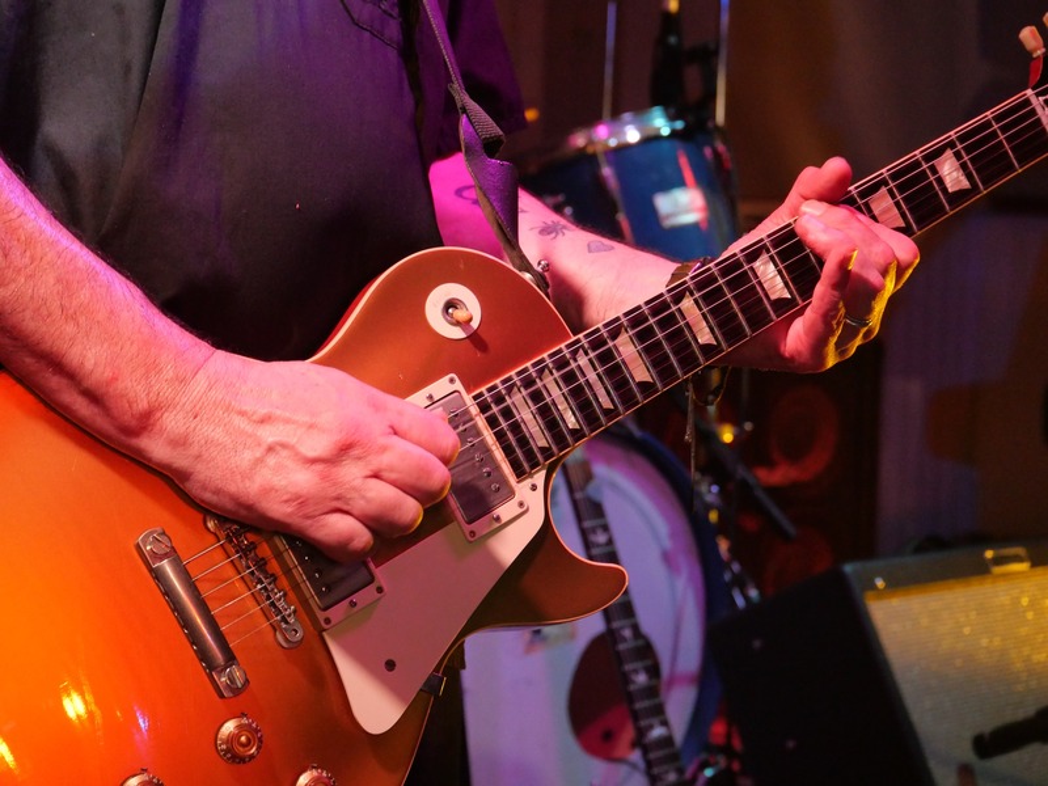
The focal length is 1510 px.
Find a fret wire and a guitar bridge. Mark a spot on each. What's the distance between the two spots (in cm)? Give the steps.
Fret wire: pixel (577, 393), depth: about 87.5 cm
Guitar bridge: pixel (191, 613), depth: about 75.1 cm
Offset across the image: about 22.4 cm
Depth offset = 87.5 - 75.1 = 12.4 cm
Distance = sqrt(offset across the image^2 + depth offset^2) = sqrt(22.4^2 + 12.4^2) = 25.6 cm
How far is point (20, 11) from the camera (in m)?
0.776
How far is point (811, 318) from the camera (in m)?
0.905
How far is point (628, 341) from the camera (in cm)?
89.0
